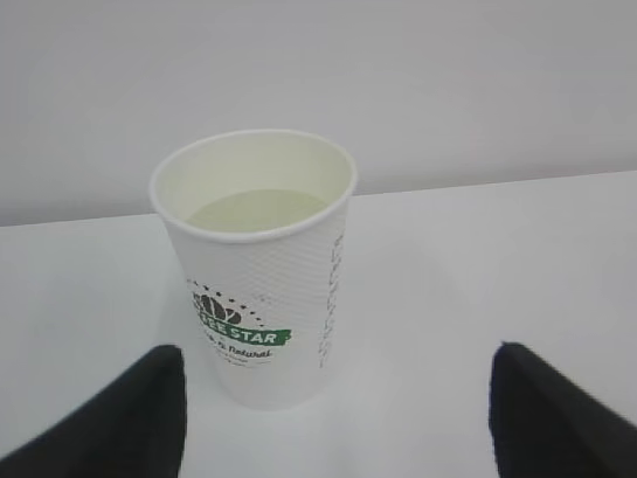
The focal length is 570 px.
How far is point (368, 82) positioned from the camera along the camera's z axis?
1.288 ft

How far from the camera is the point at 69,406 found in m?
0.285

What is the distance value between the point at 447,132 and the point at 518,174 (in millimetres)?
82

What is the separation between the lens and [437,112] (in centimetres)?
41.7

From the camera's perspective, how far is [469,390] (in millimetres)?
285

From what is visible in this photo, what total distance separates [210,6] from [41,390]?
0.233 m

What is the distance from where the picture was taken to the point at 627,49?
0.404 metres

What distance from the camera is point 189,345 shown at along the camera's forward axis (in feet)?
1.040

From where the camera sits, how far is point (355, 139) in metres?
0.425

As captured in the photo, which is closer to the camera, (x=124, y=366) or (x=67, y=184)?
(x=124, y=366)

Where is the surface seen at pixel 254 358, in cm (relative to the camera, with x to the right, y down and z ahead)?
(-2.8, 5.2, 25.2)

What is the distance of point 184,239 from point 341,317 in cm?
14.4

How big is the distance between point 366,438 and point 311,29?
24.5cm

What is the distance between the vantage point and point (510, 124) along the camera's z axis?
1.422 feet

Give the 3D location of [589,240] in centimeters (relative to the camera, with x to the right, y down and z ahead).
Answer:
(18.1, 0.1, 38.3)
